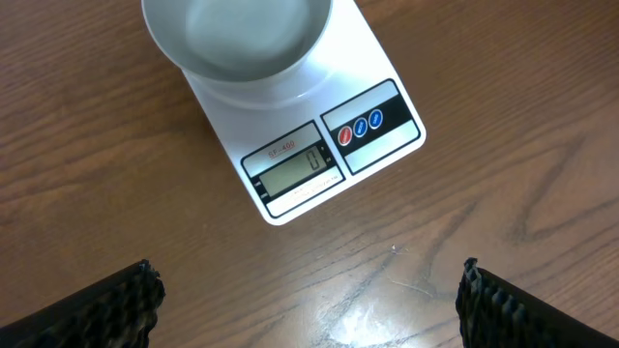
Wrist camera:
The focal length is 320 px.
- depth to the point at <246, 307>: 26 centimeters
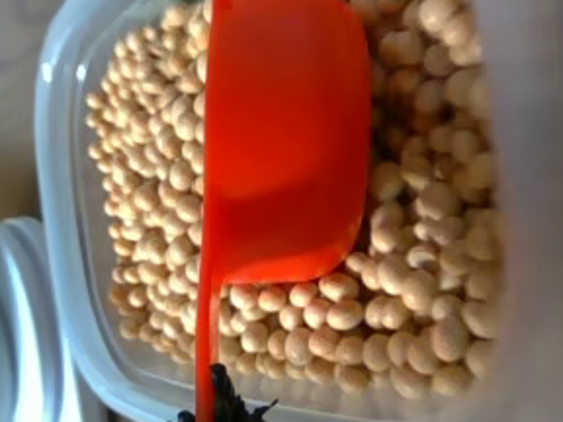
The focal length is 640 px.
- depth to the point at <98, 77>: 19 centimeters
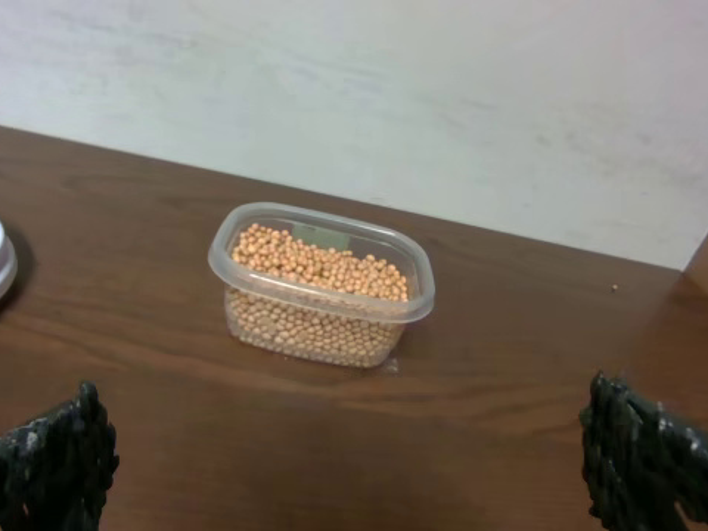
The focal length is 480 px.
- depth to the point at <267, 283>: 30 centimeters
